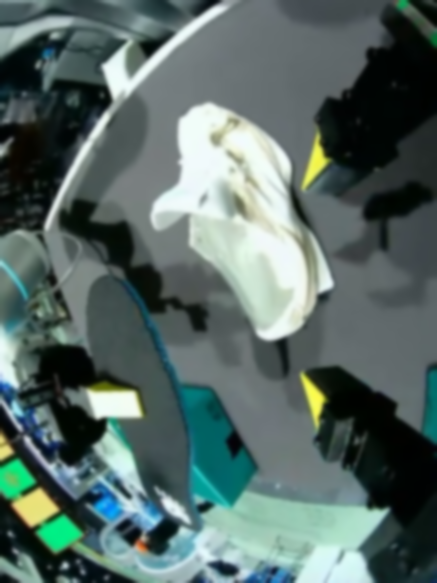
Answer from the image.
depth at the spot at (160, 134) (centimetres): 33
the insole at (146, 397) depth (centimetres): 14
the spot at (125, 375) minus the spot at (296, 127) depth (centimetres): -8
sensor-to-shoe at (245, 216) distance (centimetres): 19
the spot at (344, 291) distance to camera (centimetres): 27
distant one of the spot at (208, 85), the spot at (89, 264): spot at (89, 264)
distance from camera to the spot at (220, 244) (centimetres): 23
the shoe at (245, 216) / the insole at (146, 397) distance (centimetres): 15
